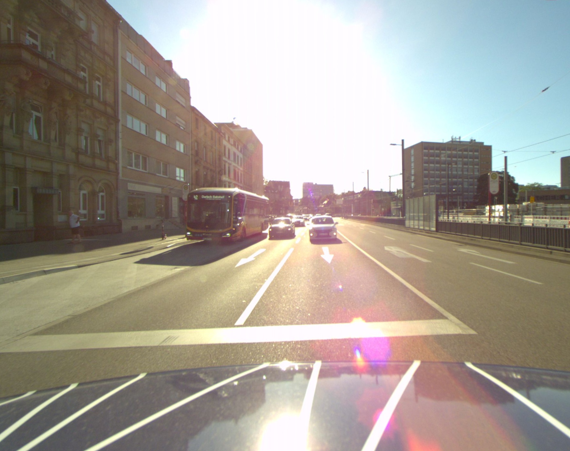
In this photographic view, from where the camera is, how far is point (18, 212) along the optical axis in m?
17.3

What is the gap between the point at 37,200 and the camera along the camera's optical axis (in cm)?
1887

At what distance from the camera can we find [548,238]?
31.3ft

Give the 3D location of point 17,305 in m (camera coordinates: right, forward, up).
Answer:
(-5.12, 6.41, -1.53)

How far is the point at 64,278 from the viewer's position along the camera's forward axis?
8.89 metres

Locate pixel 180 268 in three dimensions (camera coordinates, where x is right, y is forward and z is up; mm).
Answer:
(-3422, 10380, -1433)

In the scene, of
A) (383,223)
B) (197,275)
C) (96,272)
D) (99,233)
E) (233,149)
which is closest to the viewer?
(197,275)

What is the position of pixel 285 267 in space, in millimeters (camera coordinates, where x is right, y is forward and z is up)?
(103, 9648, -1347)

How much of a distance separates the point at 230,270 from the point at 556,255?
11.6m

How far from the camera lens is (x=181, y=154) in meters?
35.7

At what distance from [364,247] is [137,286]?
1105cm

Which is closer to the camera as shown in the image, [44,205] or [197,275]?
[197,275]

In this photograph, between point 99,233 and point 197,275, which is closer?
point 197,275

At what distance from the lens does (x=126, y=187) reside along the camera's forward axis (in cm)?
2605

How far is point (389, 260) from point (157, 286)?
7742mm

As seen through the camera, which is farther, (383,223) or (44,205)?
(383,223)

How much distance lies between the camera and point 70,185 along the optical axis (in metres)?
19.9

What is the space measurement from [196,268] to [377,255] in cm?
716

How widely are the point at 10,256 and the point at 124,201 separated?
12966 mm

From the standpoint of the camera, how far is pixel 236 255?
43.7ft

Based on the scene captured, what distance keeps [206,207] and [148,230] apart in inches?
582

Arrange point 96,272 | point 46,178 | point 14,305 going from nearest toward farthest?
point 14,305
point 96,272
point 46,178

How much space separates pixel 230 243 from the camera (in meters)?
17.9
